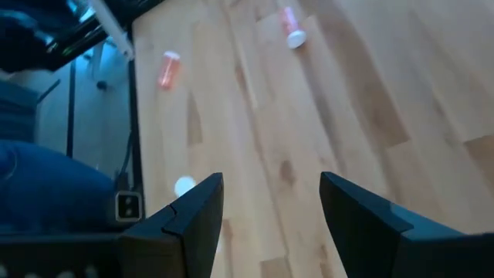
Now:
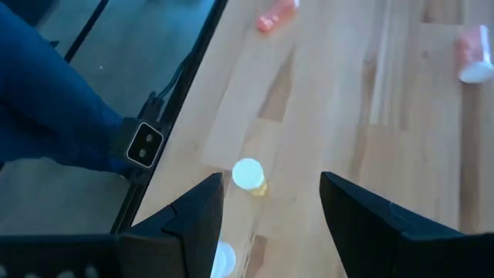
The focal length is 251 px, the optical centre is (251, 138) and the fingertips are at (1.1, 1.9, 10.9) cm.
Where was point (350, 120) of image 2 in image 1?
[242, 114]
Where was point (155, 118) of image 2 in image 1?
[127, 187]
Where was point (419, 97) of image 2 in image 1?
[275, 73]
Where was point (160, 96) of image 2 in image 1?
[123, 170]
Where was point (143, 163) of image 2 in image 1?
[133, 216]
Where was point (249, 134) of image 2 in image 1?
[189, 161]
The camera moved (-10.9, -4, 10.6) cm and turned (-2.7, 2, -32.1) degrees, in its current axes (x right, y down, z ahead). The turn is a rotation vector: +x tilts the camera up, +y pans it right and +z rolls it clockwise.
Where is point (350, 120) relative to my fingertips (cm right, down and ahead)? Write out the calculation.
Same point in image 1: (242, 114)
Lens distortion: small
With the camera's turn undone = (242, 114) rotated by (2.7, -2, 32.1) degrees = (251, 99)
Parallax in x = 251 - 350 = -99 px
Pixels from centre = 251 - 251 = 0 px
Depth = (focal length * move right - pixels from centre * move ahead) / parallax = (251 * (-10.9) - 0 * 10.6) / (-99) = (-2735.9 - 0) / (-99) = -2735.9 / (-99) = 27.6 cm
Right of the camera = (x - centre x) * depth / focal length = (350 - 251) * 27.6 / 251 = 10.9 cm
Down from the camera = (y - centre y) * depth / focal length = (120 - 138) * 27.6 / 251 = -2.0 cm
From the fingertips = (right, down, depth) - fingertips = (10.9, -2.0, 27.6) - (1.1, 1.9, 10.9) = (9.8, -3.9, 16.7) cm
Is that point where the fingertips would close? no
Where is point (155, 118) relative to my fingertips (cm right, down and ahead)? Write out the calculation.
Same point in image 1: (127, 187)
Lens distortion: small
With the camera's turn undone = (127, 187) rotated by (2.7, -2, 32.1) degrees = (112, 99)
Parallax in x = 112 - 155 = -43 px
Pixels from centre = 112 - 251 = -139 px
Depth = (focal length * move right - pixels from centre * move ahead) / parallax = (251 * (-10.9) - (-139) * 10.6) / (-43) = (-2735.9 - (-1473.4)) / (-43) = -1262.5 / (-43) = 29.4 cm
Right of the camera = (x - centre x) * depth / focal length = (155 - 251) * 29.4 / 251 = -11.2 cm
Down from the camera = (y - centre y) * depth / focal length = (118 - 138) * 29.4 / 251 = -2.3 cm
From the fingertips = (right, down, depth) - fingertips = (-11.2, -2.3, 29.4) - (1.1, 1.9, 10.9) = (-12.3, -4.2, 18.5) cm
Is that point where the fingertips would close? no
